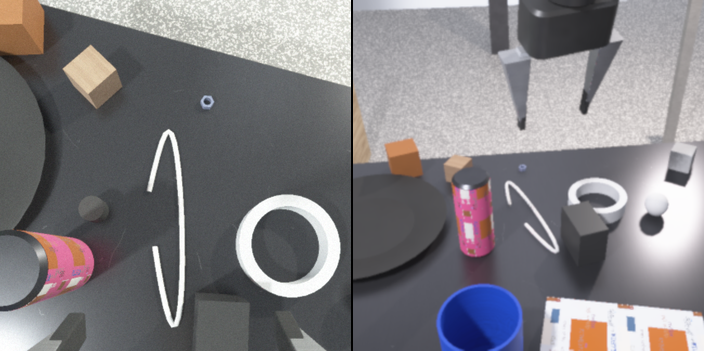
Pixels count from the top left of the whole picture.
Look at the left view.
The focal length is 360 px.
How much more forward travel do the fingers need to be level with the block at column 93, row 77? (Unit: inches) Round it. 9
Determine if the end effector, advanced 3 inches along its pointing direction, would still be short of the roll of tape. yes
What direction, left or right, puts the gripper in line with the roll of tape? right
If the gripper moves 17 inches in the direction it points, is it still short of the cap, or not? no
So is the box at column 220, row 340 closer to the fingertips, or the can? can
Forward gap along the tool axis between gripper tips and the nut? (Unit: inches) Round it. 10
How do I reposition the tool tip sideways and up or down so it's aimed at the block at column 93, row 77? (Unit: inches) Round it. Positive means right and up. [-4, 6]
